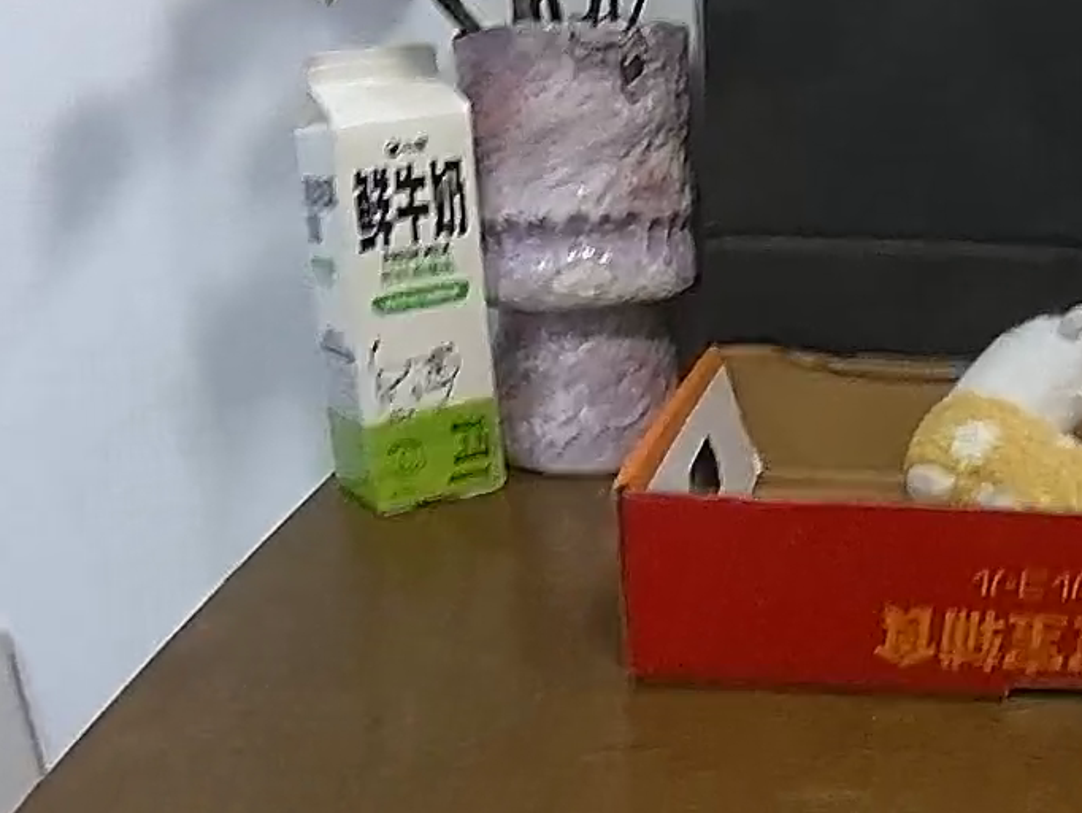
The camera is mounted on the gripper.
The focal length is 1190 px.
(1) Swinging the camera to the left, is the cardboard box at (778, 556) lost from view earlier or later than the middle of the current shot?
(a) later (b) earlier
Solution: b
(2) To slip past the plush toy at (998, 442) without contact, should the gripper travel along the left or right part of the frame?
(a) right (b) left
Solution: b
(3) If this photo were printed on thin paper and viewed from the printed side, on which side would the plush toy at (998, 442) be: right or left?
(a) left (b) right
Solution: b
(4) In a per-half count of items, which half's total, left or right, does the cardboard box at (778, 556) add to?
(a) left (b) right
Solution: b
